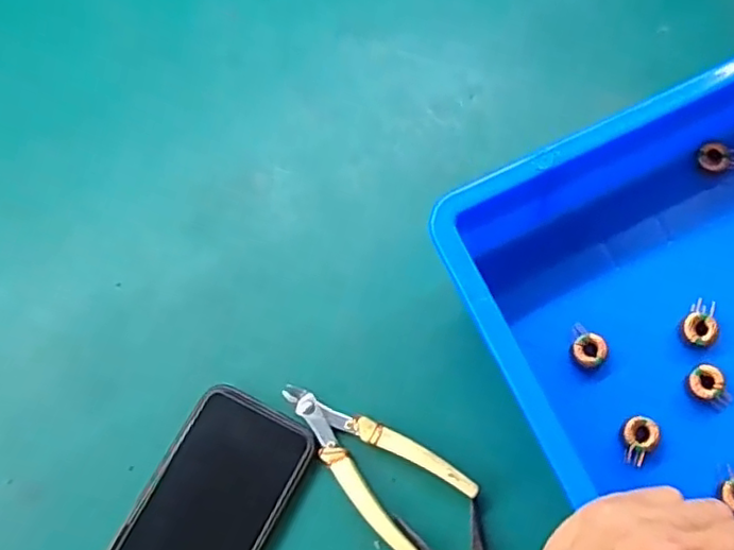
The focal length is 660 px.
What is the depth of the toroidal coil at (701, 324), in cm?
40.0
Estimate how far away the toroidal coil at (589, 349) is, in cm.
39.7
